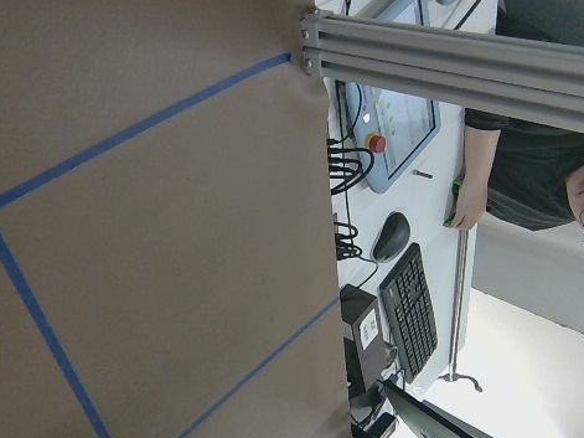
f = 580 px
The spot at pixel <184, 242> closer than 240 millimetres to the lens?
Nope.
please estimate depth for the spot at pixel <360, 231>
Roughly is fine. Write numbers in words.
One thousand sixty-nine millimetres.
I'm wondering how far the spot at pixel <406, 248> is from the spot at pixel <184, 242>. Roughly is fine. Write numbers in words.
Seven hundred thirty-six millimetres.
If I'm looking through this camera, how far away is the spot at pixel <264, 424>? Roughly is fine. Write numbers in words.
Eight hundred forty millimetres.
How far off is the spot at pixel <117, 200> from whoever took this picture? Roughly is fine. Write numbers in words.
Five hundred twenty-one millimetres.
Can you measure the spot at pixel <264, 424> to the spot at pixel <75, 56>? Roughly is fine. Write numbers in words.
Five hundred ninety-four millimetres.
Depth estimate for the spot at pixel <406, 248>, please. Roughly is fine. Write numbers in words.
One thousand two hundred forty-one millimetres.
